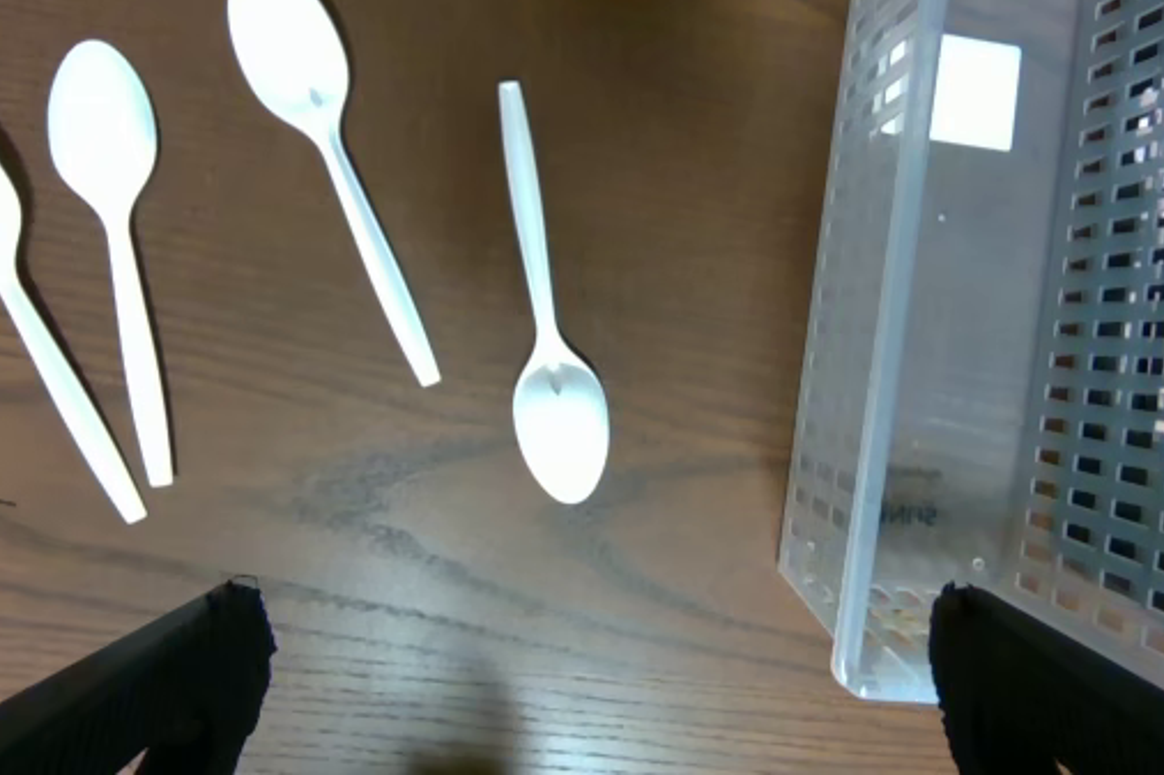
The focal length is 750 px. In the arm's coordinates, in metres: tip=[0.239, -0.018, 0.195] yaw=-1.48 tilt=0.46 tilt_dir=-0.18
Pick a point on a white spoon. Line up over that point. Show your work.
White spoon: at (557, 392)
Going straight down, the gripper lands at: (522, 440)
Gap right in the picture ≈ 0.014 m
Gap up in the picture ≈ 0.020 m
Picture right, in the arm's axes = (cos(yaw), sin(yaw)) = (cos(-1.48), sin(-1.48)) = (0.091, -0.996)
Picture up, in the arm's axes = (-sin(yaw), cos(yaw)) = (0.996, 0.091)
Move = gap right × picture right + gap up × picture up = 0.014 × (0.091, -0.996) + 0.020 × (0.996, 0.091) = (0.021, -0.012) m
New position = tip + move = (0.239, -0.018) + (0.021, -0.012) = (0.260, -0.030) m
Distance to move = √(0.021² + (-0.012)²) = 0.024 m
Lined up already (within 0.02 m)? 0.024 ≥ 0.02, so no
